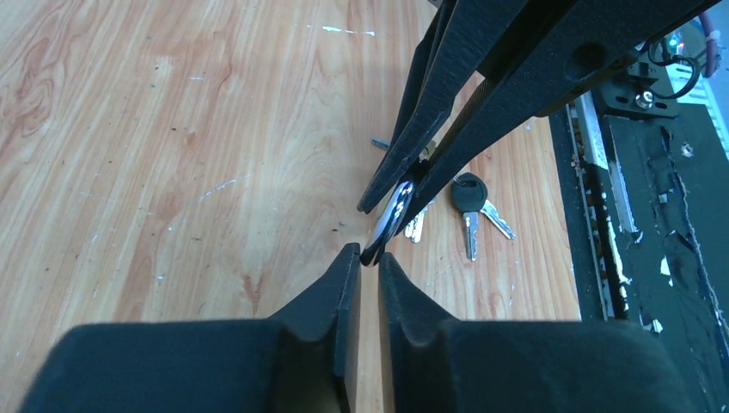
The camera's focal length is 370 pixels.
1. can u tell if the silver key at column 489, row 211 is left or right of gripper
Right.
2. How far ahead along the tool axis is the silver key at column 489, row 211 from the TCP?
Roughly 7.9 centimetres.
